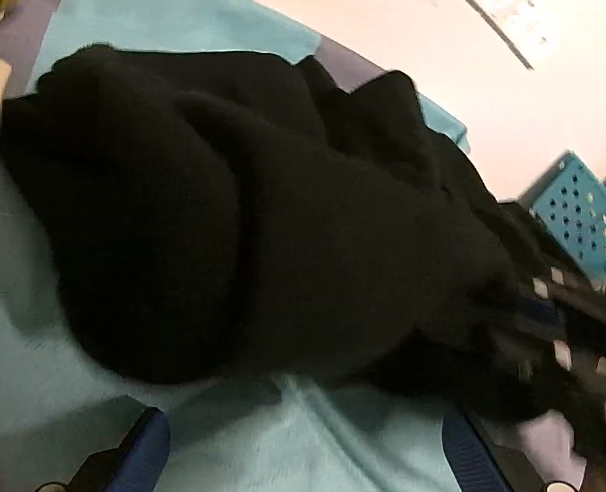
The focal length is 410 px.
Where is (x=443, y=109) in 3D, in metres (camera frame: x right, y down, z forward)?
(0.193, -0.195, 0.531)

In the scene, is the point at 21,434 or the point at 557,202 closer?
the point at 21,434

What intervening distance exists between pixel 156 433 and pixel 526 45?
2.016ft

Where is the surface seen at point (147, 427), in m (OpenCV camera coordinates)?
(-0.040, 0.045, 0.091)

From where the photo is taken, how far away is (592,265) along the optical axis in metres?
0.70

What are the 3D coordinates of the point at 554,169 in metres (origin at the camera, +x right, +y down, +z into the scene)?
(0.541, -0.181, 0.764)

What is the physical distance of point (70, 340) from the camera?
112 mm

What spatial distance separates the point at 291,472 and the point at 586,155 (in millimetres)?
958

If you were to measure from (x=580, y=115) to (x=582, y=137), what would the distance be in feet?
0.28

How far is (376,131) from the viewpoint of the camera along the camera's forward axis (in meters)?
0.21

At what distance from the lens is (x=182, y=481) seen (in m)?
0.10

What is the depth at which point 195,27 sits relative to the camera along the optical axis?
31.2 centimetres

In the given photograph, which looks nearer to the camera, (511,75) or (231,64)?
(231,64)

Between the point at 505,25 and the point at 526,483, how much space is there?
543mm

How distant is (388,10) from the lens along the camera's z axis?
0.38 m

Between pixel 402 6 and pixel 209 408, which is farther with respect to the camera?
pixel 402 6

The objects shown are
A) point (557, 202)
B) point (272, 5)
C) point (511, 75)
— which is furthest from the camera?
point (557, 202)

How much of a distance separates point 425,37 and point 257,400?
449mm

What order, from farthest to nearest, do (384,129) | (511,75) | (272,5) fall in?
(511,75)
(272,5)
(384,129)

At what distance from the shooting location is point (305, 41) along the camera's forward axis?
374mm

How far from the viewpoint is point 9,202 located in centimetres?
12.3

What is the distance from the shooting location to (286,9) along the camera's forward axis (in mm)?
350
